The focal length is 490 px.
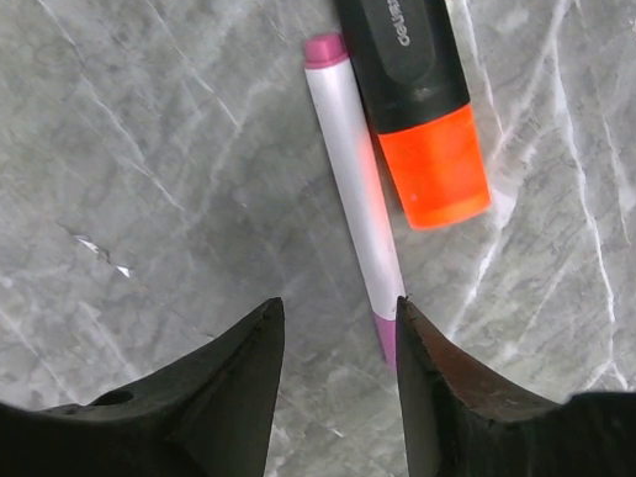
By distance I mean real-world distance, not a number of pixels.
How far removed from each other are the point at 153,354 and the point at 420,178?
12.3cm

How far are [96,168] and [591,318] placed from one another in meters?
0.184

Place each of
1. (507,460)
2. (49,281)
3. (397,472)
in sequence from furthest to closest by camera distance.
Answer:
(397,472)
(49,281)
(507,460)

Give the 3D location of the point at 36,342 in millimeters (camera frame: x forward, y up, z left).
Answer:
(186, -39, 105)

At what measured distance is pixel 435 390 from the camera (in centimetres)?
7.8

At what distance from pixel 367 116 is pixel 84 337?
0.433ft

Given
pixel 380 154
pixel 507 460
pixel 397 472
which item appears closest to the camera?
pixel 507 460

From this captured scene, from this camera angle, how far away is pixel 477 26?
0.132 meters

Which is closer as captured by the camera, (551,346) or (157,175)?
(157,175)

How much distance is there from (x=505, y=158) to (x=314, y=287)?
0.078m

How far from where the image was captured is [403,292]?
0.170 m

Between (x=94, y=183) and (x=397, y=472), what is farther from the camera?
(x=397, y=472)

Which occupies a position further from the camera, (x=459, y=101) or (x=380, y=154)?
(x=380, y=154)

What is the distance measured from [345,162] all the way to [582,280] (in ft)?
0.334

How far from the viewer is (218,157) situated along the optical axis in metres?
0.152

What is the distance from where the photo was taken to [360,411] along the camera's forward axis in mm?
204

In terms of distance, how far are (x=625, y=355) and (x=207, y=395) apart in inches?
7.24

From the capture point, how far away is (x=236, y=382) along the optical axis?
0.309 ft

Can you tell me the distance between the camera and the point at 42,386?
19.7 centimetres

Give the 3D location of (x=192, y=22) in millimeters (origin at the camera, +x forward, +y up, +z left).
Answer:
(134, 58, 33)

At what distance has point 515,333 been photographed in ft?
0.604

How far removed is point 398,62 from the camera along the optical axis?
0.123 metres

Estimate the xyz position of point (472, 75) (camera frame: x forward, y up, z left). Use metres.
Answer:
(0.139, 0.047, -0.045)
